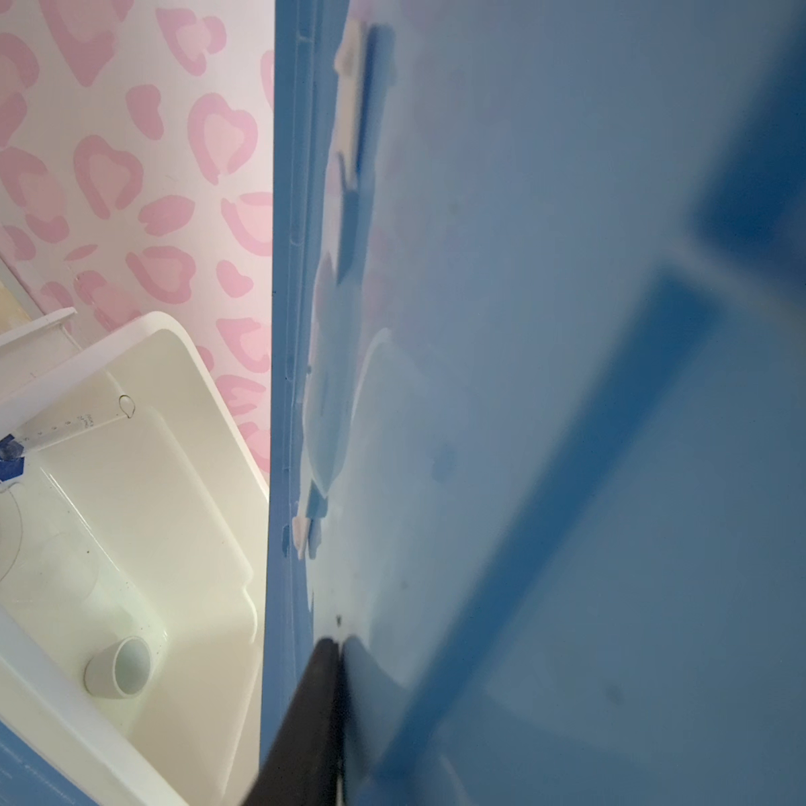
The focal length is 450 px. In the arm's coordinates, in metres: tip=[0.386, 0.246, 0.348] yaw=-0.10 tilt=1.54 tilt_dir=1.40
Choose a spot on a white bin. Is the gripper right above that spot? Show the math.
White bin: pixel (26, 569)
Where the gripper would land: left of the image
Gap right in the image ≈ 0.084 m
Gap up in the image ≈ 0.196 m
Image right, in the arm's axes = (cos(yaw), sin(yaw)) = (cos(-0.10), sin(-0.10)) = (0.995, -0.100)
Image up, in the arm's axes = (-sin(yaw), cos(yaw)) = (0.100, 0.995)
Move = gap right × image right + gap up × image up = 0.084 × (0.995, -0.100) + 0.196 × (0.100, 0.995) = (0.103, 0.187) m
New position = tip + move = (0.386, 0.246) + (0.103, 0.187) = (0.489, 0.433) m
Distance to move = √(0.103² + 0.187²) = 0.213 m
Lined up (within 0.02 m)? 0.213 ≥ 0.02, so no
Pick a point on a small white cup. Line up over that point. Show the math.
Small white cup: pixel (120, 667)
Where the gripper would land: left of the image
Gap right in the image ≈ 0.185 m
Gap up in the image ≈ 0.170 m
Image right, in the arm's axes = (cos(yaw), sin(yaw)) = (cos(-0.10), sin(-0.10)) = (0.995, -0.100)
Image up, in the arm's axes = (-sin(yaw), cos(yaw)) = (0.100, 0.995)
Move = gap right × image right + gap up × image up = 0.185 × (0.995, -0.100) + 0.170 × (0.100, 0.995) = (0.201, 0.151) m
New position = tip + move = (0.386, 0.246) + (0.201, 0.151) = (0.587, 0.397) m
Distance to move = √(0.201² + 0.151²) = 0.251 m
Already lined up (within 0.02 m)? 0.251 ≥ 0.02, so no
